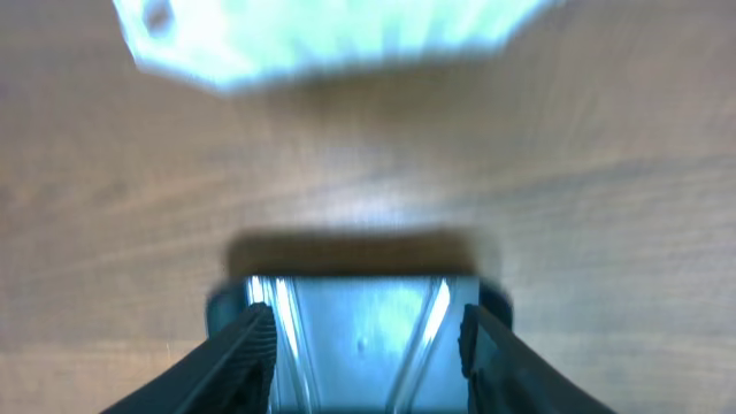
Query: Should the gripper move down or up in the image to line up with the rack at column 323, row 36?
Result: up
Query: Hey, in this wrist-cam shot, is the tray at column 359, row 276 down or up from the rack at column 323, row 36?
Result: down
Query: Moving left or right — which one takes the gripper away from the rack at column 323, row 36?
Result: right
